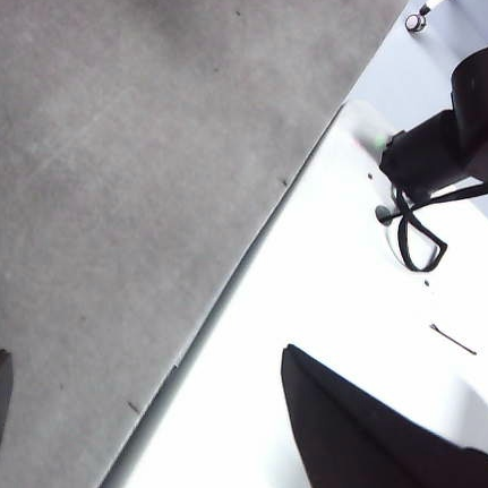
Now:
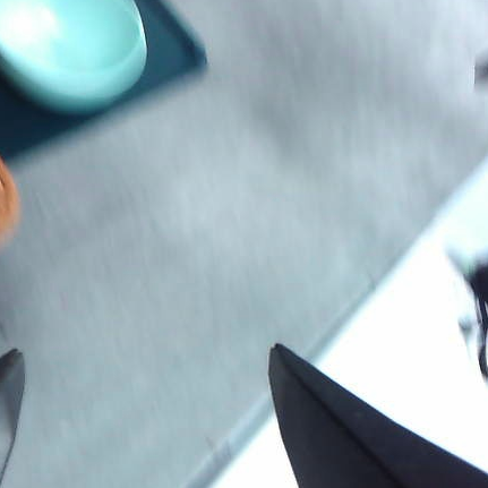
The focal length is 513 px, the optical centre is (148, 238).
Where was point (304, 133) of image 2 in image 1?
[193, 17]
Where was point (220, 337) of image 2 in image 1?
[128, 280]
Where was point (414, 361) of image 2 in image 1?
[336, 260]
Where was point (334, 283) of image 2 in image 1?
[247, 192]
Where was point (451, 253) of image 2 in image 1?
[361, 136]
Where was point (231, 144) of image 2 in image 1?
[109, 41]
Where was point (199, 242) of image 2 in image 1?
[87, 171]
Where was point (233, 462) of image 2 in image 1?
[162, 416]
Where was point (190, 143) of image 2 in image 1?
[57, 45]
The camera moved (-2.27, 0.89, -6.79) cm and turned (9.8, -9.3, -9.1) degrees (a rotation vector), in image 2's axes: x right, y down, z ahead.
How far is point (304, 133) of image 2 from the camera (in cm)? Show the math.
Match in image 1: (193, 17)
Lens distortion: small
Without the rotation = (193, 17) rotated by (-9.8, 9.3, 9.1) degrees = (301, 125)
Shift in y = 125 - 133 = -8 px, too small to triangulate
Depth ≈ 49.7 cm
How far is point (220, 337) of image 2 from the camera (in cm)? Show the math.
Match in image 1: (128, 280)
Lens distortion: small
Without the rotation = (128, 280) rotated by (-9.8, 9.3, 9.1) degrees = (198, 374)
Shift in y = 374 - 337 = 37 px
Pixels from centre = 374 - 238 = 136 px
Depth = (focal length · move down - pixels from centre · move ahead) / shift = (513 · 0.89 - 136 · (-6.79)) / 37 = (456.57 - (-923.44)) / 37 = 1380.01 / 37 = 37.3 cm
